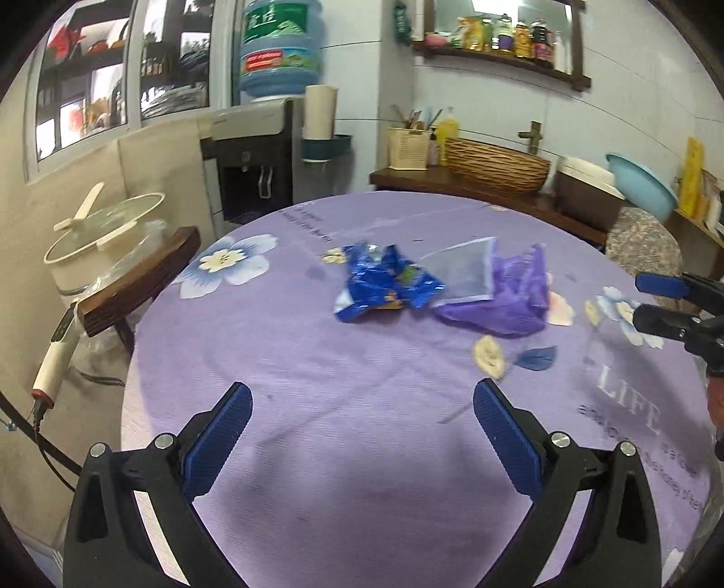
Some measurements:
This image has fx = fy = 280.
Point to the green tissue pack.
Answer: Not visible
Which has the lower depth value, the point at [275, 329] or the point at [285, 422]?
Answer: The point at [285, 422]
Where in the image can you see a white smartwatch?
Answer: No white smartwatch in view
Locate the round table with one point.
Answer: [316, 452]
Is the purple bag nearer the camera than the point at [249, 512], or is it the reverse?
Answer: The point at [249, 512]
